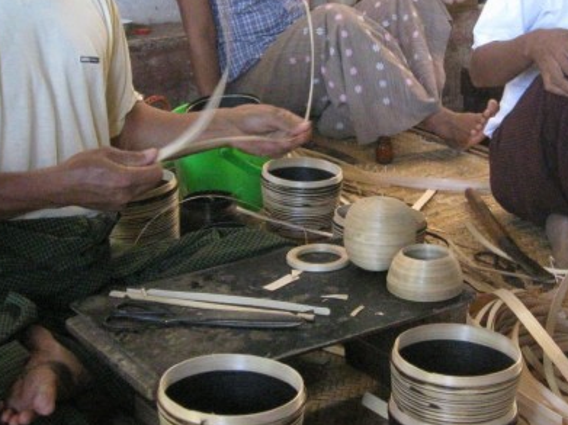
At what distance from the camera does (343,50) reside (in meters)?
4.30

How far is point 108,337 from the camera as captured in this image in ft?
7.06

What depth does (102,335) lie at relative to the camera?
85.1 inches

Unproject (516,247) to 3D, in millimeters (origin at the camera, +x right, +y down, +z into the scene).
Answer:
(725, 111, 3210)

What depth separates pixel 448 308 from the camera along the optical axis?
7.26 feet

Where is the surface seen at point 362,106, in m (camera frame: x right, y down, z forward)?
(0.32, -0.44, 4.28)

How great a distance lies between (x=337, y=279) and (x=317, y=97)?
217 centimetres

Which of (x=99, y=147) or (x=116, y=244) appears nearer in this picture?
(x=99, y=147)

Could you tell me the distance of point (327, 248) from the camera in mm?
2516

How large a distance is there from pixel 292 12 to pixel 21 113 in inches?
93.2

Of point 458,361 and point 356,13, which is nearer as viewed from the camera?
point 458,361

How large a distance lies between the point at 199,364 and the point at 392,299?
58 cm

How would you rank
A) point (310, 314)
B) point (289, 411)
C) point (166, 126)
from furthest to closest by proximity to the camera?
point (166, 126), point (310, 314), point (289, 411)

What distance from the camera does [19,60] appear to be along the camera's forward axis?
7.80 ft

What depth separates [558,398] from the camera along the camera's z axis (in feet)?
7.36

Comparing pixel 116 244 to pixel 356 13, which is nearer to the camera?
pixel 116 244

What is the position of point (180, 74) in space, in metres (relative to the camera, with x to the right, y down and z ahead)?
(-0.48, -0.65, 4.92)

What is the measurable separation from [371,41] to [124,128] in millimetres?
1755

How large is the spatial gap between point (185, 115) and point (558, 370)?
1.20 meters

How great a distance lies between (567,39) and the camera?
2.79 m

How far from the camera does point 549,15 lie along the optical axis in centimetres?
310

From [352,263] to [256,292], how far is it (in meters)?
0.26

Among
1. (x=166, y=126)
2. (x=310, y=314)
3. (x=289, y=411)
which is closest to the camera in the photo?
(x=289, y=411)
